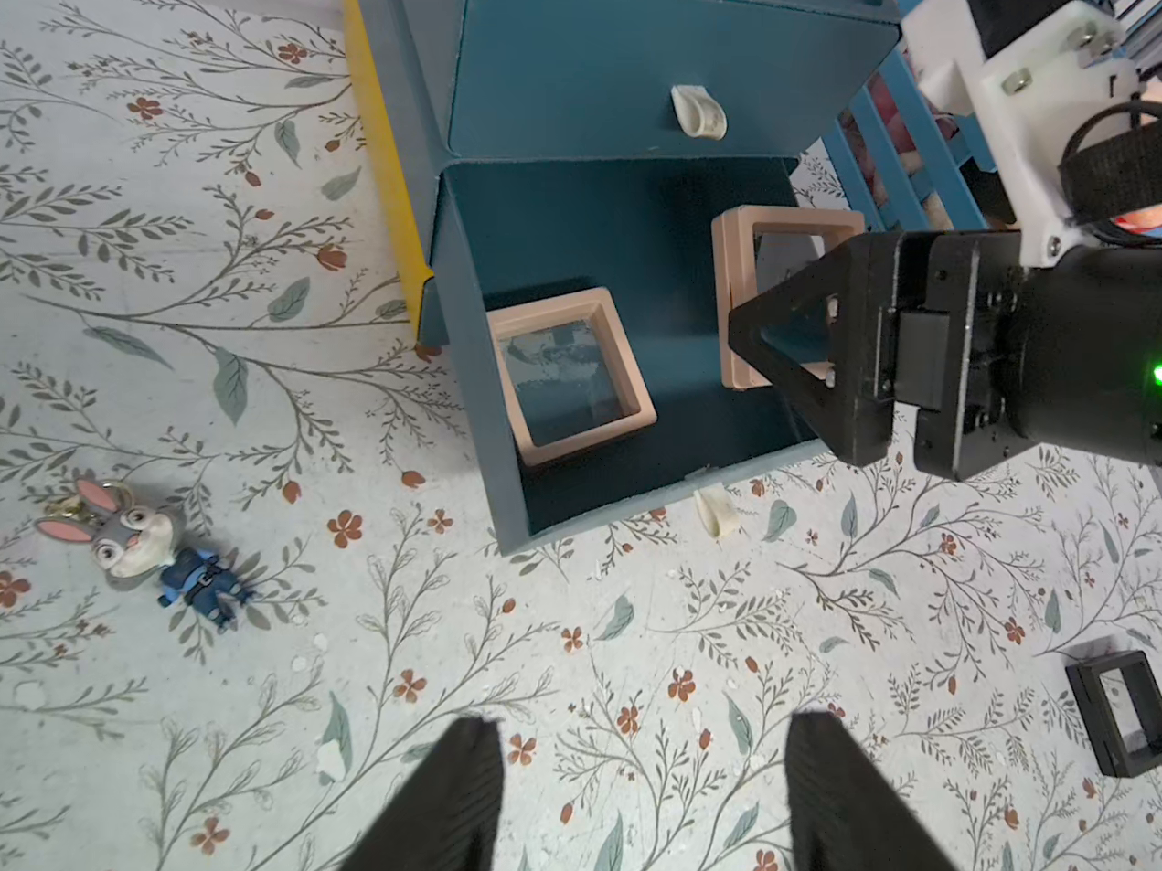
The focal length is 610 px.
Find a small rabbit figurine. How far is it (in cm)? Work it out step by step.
Location: (132, 535)
Edge pixels: (68, 497), (233, 617)
Size in the image = √((233 - 68)² + (617 - 497)²) = 204 px
Physical size ≈ 8.5 cm
Depth = focal length × physical size / size in the image = 610 × 8.5 / 204 = 25.4 cm
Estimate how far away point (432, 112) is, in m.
0.24
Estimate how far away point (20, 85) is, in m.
0.32
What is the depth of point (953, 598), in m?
0.45
